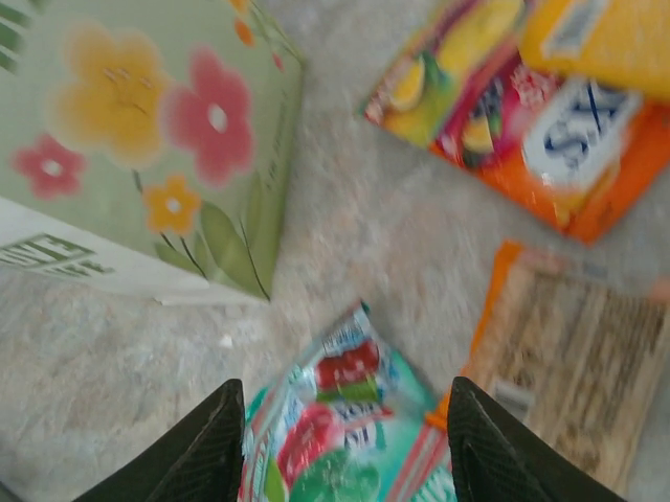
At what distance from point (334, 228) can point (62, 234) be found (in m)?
0.151

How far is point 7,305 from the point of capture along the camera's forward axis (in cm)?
46.1

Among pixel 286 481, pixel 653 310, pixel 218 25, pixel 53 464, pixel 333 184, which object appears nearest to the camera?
pixel 653 310

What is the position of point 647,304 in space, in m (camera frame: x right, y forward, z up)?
(0.126, 0.165, -0.022)

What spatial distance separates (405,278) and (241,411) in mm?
153

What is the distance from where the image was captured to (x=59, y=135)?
0.500ft

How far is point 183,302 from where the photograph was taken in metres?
0.308

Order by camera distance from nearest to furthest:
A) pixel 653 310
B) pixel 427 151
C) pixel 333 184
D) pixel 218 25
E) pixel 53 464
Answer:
pixel 653 310 < pixel 218 25 < pixel 427 151 < pixel 333 184 < pixel 53 464

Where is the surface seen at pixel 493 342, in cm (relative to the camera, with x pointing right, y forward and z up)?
(6.9, 18.3, -4.1)

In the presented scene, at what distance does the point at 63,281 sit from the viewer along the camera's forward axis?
16.43 inches

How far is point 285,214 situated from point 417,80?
125mm

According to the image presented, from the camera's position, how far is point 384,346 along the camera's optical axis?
0.214m

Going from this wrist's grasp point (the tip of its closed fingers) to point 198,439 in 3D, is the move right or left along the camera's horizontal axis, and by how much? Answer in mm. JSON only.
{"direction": "left", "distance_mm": 25}

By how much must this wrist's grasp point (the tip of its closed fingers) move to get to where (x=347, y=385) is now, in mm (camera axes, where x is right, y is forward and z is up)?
(2, 104, -30)

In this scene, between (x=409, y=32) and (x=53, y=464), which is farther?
(x=53, y=464)

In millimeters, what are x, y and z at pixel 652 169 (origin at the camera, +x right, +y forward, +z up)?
(140, 181, 37)

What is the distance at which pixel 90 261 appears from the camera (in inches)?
7.96

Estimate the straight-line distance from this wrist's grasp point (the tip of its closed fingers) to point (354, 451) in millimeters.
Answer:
101

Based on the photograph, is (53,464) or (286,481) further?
(53,464)

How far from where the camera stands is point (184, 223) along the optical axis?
20.6cm

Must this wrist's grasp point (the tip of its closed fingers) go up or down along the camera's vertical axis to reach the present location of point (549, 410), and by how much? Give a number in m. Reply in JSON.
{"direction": "down", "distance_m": 0.030}

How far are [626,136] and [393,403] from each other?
165mm

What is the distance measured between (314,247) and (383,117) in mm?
93

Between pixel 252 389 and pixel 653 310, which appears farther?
pixel 252 389

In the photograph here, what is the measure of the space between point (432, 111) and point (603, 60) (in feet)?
0.273

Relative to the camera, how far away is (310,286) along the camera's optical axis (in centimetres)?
26.5

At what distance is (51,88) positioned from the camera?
0.149 meters
